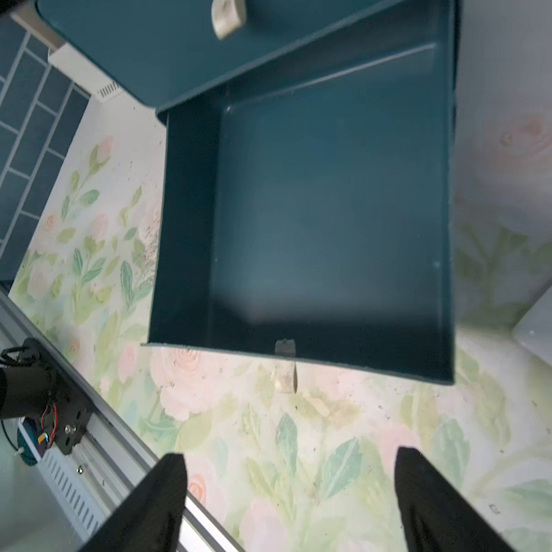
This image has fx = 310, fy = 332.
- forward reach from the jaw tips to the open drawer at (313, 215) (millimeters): 154
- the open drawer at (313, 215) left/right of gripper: right
